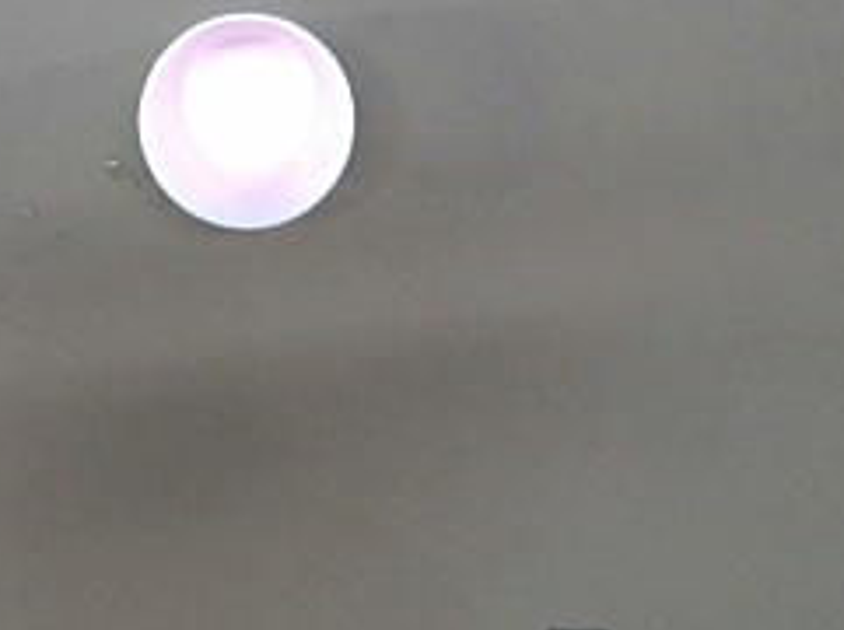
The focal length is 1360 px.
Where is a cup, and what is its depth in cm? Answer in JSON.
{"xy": [246, 120], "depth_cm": 54.6}
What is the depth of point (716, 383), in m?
0.58
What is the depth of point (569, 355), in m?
0.58
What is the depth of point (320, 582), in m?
0.60
